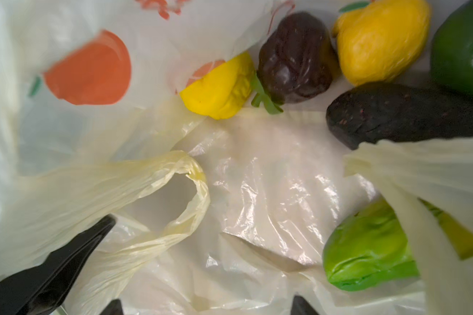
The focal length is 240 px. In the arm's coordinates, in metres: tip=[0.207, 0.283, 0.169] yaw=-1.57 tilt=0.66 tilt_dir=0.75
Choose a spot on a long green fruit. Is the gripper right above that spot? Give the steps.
Long green fruit: at (368, 256)
Going straight down, the gripper lands at: (274, 229)
Offset right in the image ≈ 0.065 m
Offset up in the image ≈ 0.001 m
Image right, in the arm's axes = (cos(yaw), sin(yaw)) = (cos(-1.57), sin(-1.57)) = (0.001, -1.000)
Image up, in the arm's axes = (-sin(yaw), cos(yaw)) = (1.000, 0.001)
Move = offset right × image right + offset up × image up = 0.065 × (0.001, -1.000) + 0.001 × (1.000, 0.001) = (0.001, -0.065) m
Goal = tip + move = (0.207, 0.283) + (0.001, -0.065) = (0.208, 0.218) m
Length of the move = √(0.001² + (-0.065)²) = 0.065 m
Lined up (within 0.02 m)? 0.065 ≥ 0.02, so no
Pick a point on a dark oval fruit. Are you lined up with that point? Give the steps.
Dark oval fruit: at (406, 113)
Going straight down, the gripper lands at: (274, 229)
Offset right in the image ≈ 0.086 m
Offset up in the image ≈ 0.082 m
Image right, in the arm's axes = (cos(yaw), sin(yaw)) = (cos(-1.57), sin(-1.57)) = (0.001, -1.000)
Image up, in the arm's axes = (-sin(yaw), cos(yaw)) = (1.000, 0.001)
Move = offset right × image right + offset up × image up = 0.086 × (0.001, -1.000) + 0.082 × (1.000, 0.001) = (0.082, -0.086) m
Goal = tip + move = (0.207, 0.283) + (0.082, -0.086) = (0.289, 0.197) m
Length of the move = √(0.082² + (-0.086)²) = 0.119 m
Lined up (within 0.02 m)? 0.119 ≥ 0.02, so no
